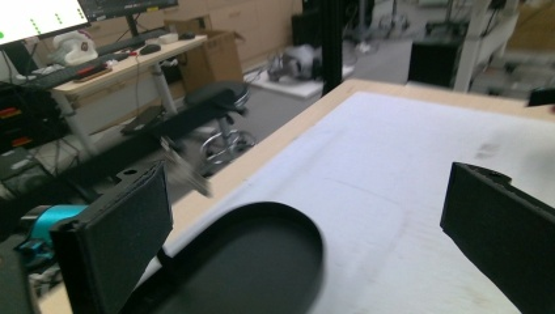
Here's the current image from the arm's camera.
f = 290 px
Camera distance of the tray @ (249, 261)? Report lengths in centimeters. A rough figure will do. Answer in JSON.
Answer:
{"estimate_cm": 34}
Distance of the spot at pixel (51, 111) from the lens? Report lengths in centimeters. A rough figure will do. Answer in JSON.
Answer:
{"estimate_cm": 192}
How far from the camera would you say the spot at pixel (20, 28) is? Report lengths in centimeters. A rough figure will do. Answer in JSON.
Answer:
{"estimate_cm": 117}
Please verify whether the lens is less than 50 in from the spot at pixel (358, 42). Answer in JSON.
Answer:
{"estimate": false}
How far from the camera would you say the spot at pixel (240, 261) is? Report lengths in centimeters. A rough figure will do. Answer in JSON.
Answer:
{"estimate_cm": 34}
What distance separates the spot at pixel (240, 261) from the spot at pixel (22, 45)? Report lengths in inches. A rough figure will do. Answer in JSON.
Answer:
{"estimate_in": 60}
